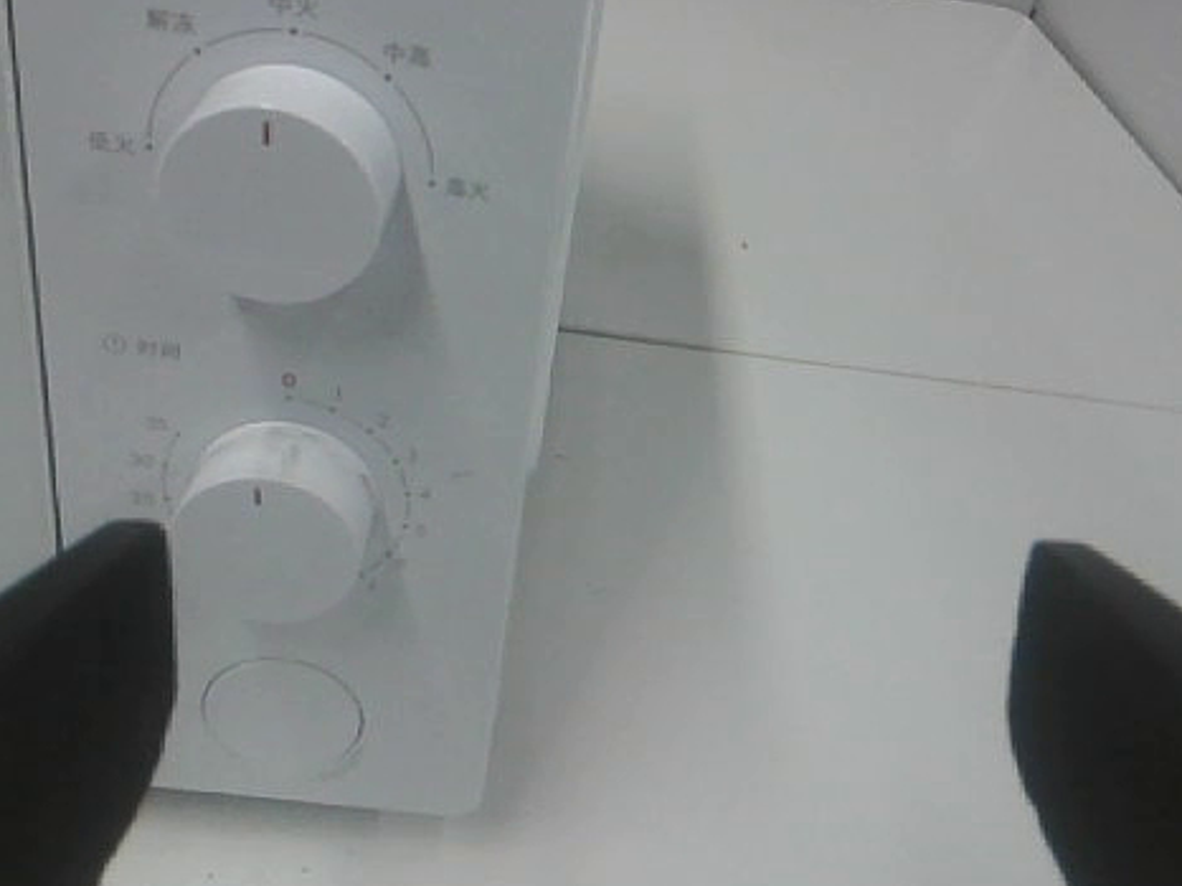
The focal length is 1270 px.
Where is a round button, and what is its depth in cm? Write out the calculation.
Pixel: (287, 717)
Opposite edges: (222, 674), (344, 755)
Size in the image = √((344 - 222)² + (755 - 674)²) = 146 px
Physical size ≈ 3.4 cm
Depth = focal length · physical size / size in the image = 1270 · 3.4 / 146 = 29.6 cm
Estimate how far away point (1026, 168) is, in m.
0.753
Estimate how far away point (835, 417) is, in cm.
49.6
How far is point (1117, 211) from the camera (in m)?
0.716
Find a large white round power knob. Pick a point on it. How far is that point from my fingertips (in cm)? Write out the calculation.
Where the fingertips would meet: pixel (611, 620), depth ≈ 12.0 cm
Large white round power knob: pixel (277, 176), depth ≈ 20.2 cm
Forward = object depth - fingertip depth = 20.2 - 12.0 = 8.2 cm
Right of the fingertips ≈ -5.3 cm
Down from the fingertips ≈ -4.9 cm
Straight-line distance = √(forward² + right² + down²) = √(8.2² + (-5.3)² + (-4.9)²) = 10.9 cm
